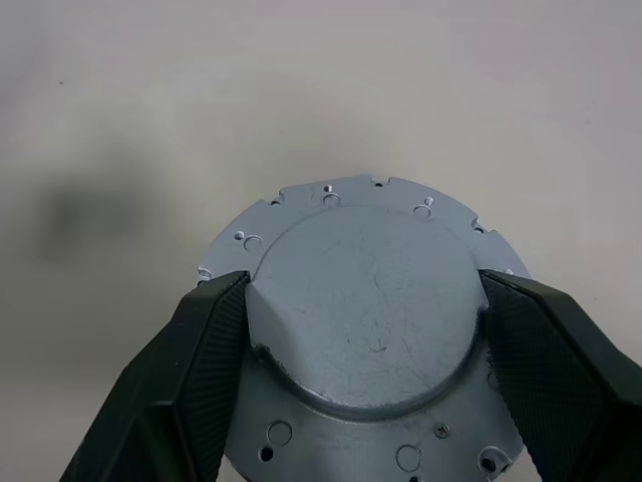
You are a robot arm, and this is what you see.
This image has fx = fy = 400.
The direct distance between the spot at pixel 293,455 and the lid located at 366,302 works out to 35 millimeters.
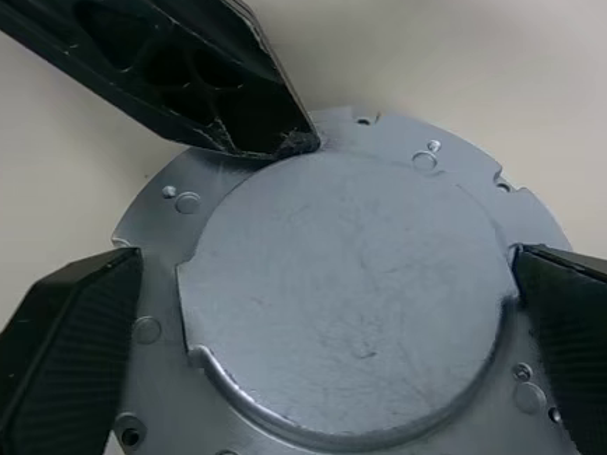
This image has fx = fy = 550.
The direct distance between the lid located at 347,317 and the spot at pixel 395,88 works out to 94 millimeters.
